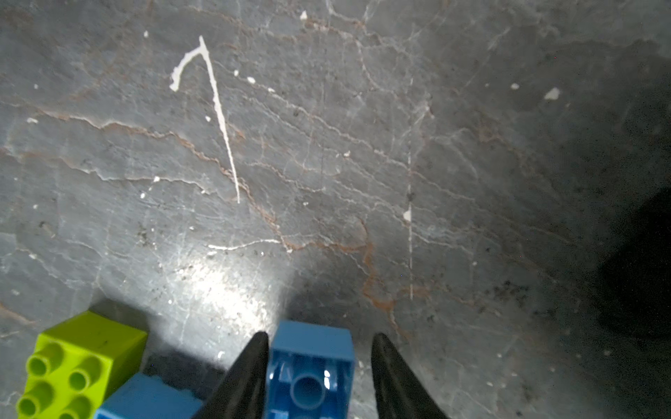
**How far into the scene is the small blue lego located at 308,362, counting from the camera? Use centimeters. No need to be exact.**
8 cm

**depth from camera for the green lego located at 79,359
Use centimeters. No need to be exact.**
9 cm

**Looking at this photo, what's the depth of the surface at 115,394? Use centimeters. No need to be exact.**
9 cm

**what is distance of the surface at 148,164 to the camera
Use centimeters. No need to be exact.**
11 cm

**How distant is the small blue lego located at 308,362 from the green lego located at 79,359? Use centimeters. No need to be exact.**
9 cm

